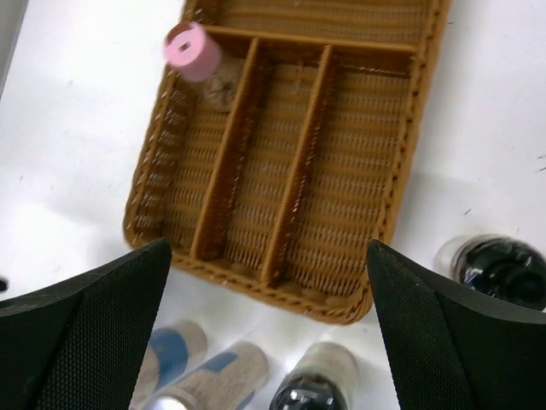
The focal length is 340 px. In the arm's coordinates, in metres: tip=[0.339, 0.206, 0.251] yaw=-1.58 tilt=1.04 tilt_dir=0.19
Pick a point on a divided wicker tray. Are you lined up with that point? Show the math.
Divided wicker tray: at (270, 194)
Going straight down, the gripper lands at: (345, 248)
Error right in the image ≈ -0.087 m
Error up in the image ≈ 0.063 m
Image right, in the arm's axes = (cos(yaw), sin(yaw)) = (cos(-1.58), sin(-1.58)) = (-0.009, -1.000)
Image up, in the arm's axes = (-sin(yaw), cos(yaw)) = (1.000, -0.009)
Move = error right * image right + error up * image up = -0.087 * (-0.009, -1.000) + 0.063 * (1.000, -0.009) = (0.064, 0.086) m
Target = tip + move = (0.339, 0.206) + (0.064, 0.086) = (0.403, 0.292) m
Distance to move = sqrt(0.064^2 + 0.086^2) = 0.107 m
Lined up (within 0.02 m)? 0.107 >= 0.02, so no
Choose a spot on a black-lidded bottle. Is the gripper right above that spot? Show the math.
Black-lidded bottle: at (501, 266)
Going straight down, the gripper lands at: (345, 248)
Error right in the image ≈ 0.120 m
Error up in the image ≈ -0.013 m
Image right, in the arm's axes = (cos(yaw), sin(yaw)) = (cos(-1.58), sin(-1.58)) = (-0.009, -1.000)
Image up, in the arm's axes = (-sin(yaw), cos(yaw)) = (1.000, -0.009)
Move = error right * image right + error up * image up = 0.120 * (-0.009, -1.000) + (-0.013) * (1.000, -0.009) = (-0.014, -0.120) m
Target = tip + move = (0.339, 0.206) + (-0.014, -0.120) = (0.325, 0.086) m
Distance to move = sqrt((-0.014)^2 + (-0.120)^2) = 0.121 m
Lined up (within 0.02 m)? 0.121 >= 0.02, so no
